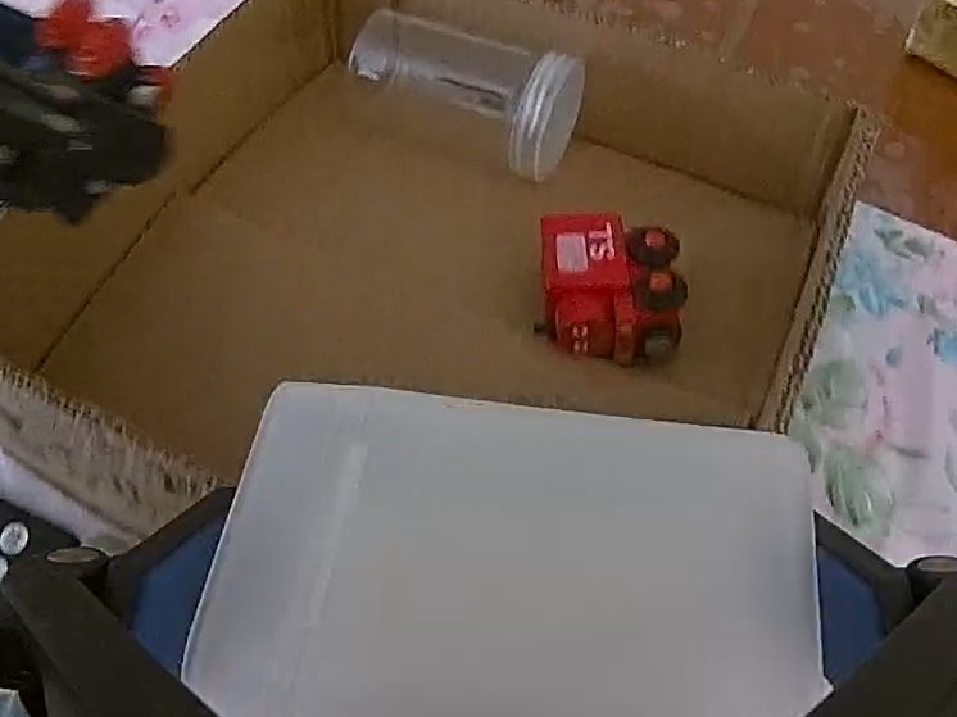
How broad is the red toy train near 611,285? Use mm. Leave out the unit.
48
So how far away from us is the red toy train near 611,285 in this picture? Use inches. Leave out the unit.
12.6
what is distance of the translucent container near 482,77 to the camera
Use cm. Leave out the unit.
37.3
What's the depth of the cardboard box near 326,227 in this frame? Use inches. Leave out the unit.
14.6
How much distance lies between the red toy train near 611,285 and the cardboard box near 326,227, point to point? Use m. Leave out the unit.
0.120
